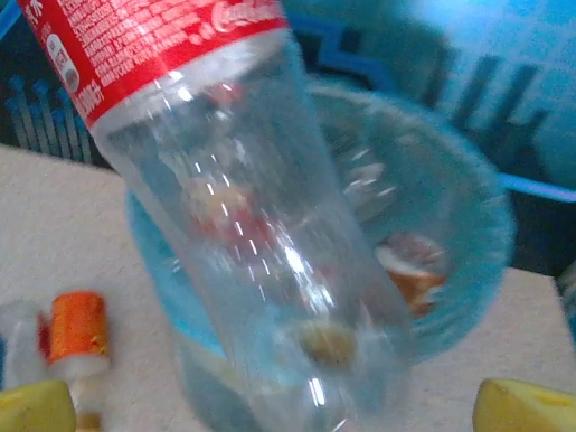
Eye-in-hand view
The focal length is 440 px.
camera-to-point column 569, row 48 distance (mm) = 477
translucent pale blue bag position in the image = column 483, row 229
closer: point column 10, row 229 or point column 36, row 156 = point column 10, row 229
